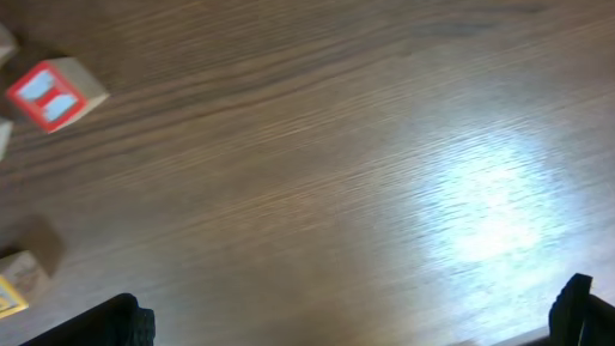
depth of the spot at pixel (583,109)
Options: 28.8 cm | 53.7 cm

28.8 cm

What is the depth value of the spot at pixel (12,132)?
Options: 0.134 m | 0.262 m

0.262 m

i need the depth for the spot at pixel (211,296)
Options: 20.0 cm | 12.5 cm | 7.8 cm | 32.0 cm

32.0 cm

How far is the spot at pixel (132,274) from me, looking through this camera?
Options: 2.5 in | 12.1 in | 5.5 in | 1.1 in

12.1 in

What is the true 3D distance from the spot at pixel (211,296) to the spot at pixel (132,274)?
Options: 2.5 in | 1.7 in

2.5 in

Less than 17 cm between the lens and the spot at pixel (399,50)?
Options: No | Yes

No

